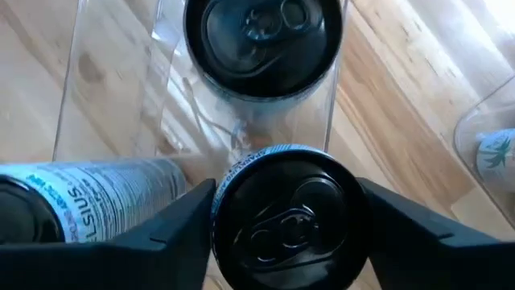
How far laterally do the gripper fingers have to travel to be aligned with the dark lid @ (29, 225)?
0.086m left.
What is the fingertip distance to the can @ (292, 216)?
Around 0.023m.
